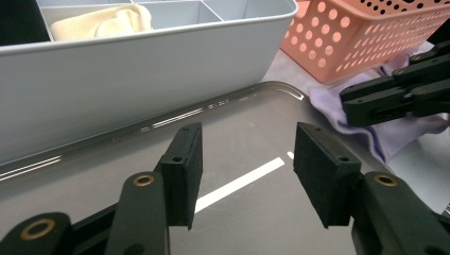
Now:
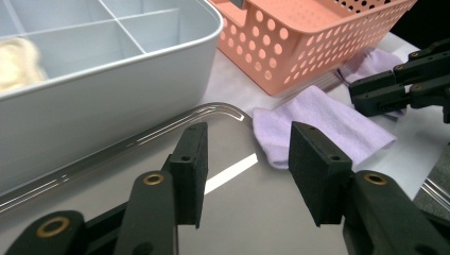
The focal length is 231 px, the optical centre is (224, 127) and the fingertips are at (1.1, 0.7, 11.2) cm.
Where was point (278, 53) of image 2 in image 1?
[336, 41]
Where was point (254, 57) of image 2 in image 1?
[309, 46]
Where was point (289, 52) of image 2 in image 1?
[347, 39]
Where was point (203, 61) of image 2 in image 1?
[273, 38]
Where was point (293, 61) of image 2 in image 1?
[349, 49]
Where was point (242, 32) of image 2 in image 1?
[300, 23]
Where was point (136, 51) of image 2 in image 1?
[214, 19]
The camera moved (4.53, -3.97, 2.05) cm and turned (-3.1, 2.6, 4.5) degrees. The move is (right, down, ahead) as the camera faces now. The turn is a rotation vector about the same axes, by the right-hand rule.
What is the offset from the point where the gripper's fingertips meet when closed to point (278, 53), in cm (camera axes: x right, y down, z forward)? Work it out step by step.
Same point in image 1: (336, 41)
Lens distortion: small
Corrected for the turn = (336, 41) rotated by (3.1, -2.6, -4.5) degrees = (318, 20)
Parallax in x = 318 - 278 = 40 px
Pixels from centre = 318 - 224 = 94 px
Depth = (focal length * move right - pixels from centre * move ahead) / parallax = (231 * 4.53 - 94 * 2.05) / 40 = (1046.43 - 192.7) / 40 = 853.73 / 40 = 21.3 cm
Right of the camera = (x - centre x) * depth / focal length = (278 - 224) * 21.3 / 231 = 5.0 cm
Down from the camera = (y - centre y) * depth / focal length = (53 - 127) * 21.3 / 231 = -6.8 cm
From the fingertips = (right, down, depth) - fingertips = (5.0, -6.8, 21.3) - (1.1, 0.7, 11.2) = (3.9, -7.5, 10.1) cm
Would closing now pinch that exact spot? no
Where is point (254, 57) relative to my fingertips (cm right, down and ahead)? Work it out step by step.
Same point in image 1: (309, 46)
Lens distortion: small
Corrected for the turn = (309, 46) rotated by (3.1, -2.6, -4.5) degrees = (292, 27)
Parallax in x = 292 - 254 = 38 px
Pixels from centre = 292 - 224 = 68 px
Depth = (focal length * move right - pixels from centre * move ahead) / parallax = (231 * 4.53 - 68 * 2.05) / 38 = (1046.43 - 139.4) / 38 = 907.03 / 38 = 23.9 cm
Right of the camera = (x - centre x) * depth / focal length = (254 - 224) * 23.9 / 231 = 3.1 cm
Down from the camera = (y - centre y) * depth / focal length = (57 - 127) * 23.9 / 231 = -7.2 cm
From the fingertips = (right, down, depth) - fingertips = (3.1, -7.2, 23.9) - (1.1, 0.7, 11.2) = (2.0, -7.9, 12.7) cm
Would closing now pinch that exact spot? no
